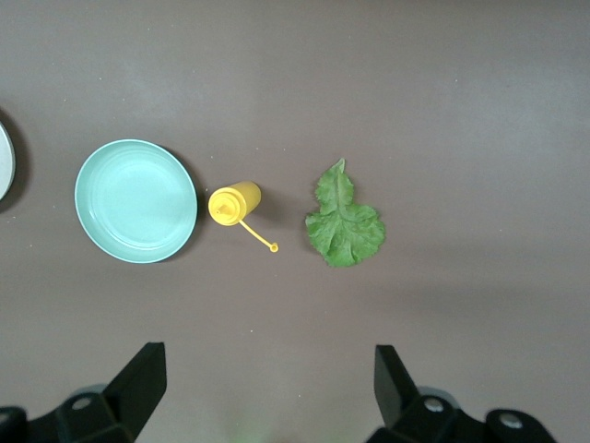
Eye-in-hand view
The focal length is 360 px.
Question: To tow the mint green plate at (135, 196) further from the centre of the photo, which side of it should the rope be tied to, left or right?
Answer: left

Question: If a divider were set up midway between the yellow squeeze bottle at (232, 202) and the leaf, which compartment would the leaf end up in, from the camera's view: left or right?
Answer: right

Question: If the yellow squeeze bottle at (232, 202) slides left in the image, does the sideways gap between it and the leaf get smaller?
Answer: no

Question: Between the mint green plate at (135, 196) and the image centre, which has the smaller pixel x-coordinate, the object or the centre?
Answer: the object

